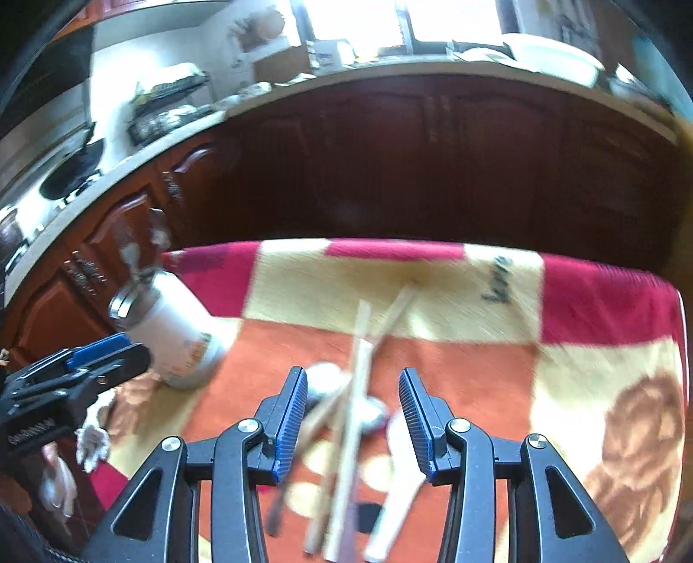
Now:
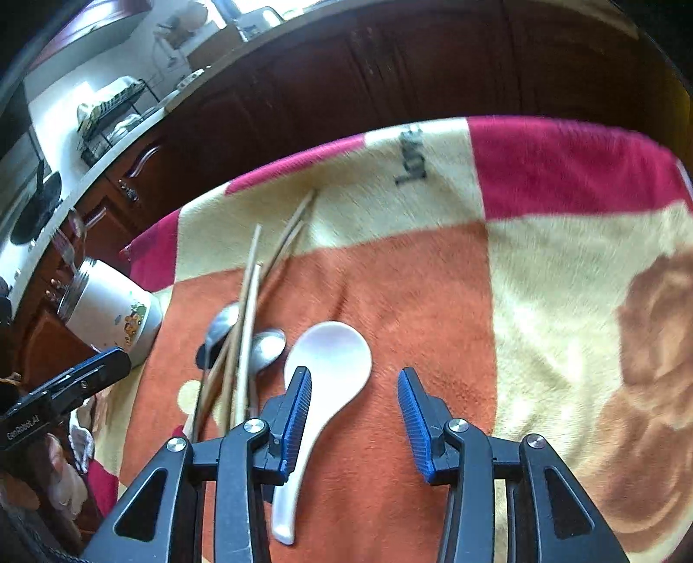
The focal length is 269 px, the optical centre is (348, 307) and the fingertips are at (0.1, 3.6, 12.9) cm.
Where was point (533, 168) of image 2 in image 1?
[576, 307]
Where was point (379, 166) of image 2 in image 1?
[474, 282]
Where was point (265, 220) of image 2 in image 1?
[364, 295]
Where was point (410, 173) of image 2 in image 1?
[496, 295]
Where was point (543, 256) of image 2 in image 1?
[569, 372]
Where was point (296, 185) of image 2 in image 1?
[399, 273]
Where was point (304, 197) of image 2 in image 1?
[404, 286]
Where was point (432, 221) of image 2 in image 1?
[504, 337]
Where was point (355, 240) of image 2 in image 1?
[446, 338]
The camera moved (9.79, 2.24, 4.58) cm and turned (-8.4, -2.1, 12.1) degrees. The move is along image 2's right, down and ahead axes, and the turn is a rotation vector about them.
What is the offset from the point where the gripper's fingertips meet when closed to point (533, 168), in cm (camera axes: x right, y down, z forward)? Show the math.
Match in image 1: (576, 307)
Lens distortion: too large to triangulate
Depth: about 13.7 cm
Right of the camera: about 13.1 cm
Down from the camera: about -9.9 cm
Offset = (right, down, depth) - fingertips = (13.1, -9.9, 13.7) - (0.1, 3.6, 12.9) = (13.0, -13.5, 0.8) cm
If I closed now, would that point be between the fingertips? no
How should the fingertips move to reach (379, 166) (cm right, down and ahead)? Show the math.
Match in image 1: (474, 282)
Lens distortion: too large to triangulate
Depth: about 18.6 cm
Right of the camera: about 2.4 cm
Down from the camera: about -10.9 cm
Offset = (right, down, depth) - fingertips = (2.4, -10.9, 18.6) - (0.1, 3.6, 12.9) = (2.3, -14.5, 5.7) cm
If I closed now, would that point be between the fingertips? no
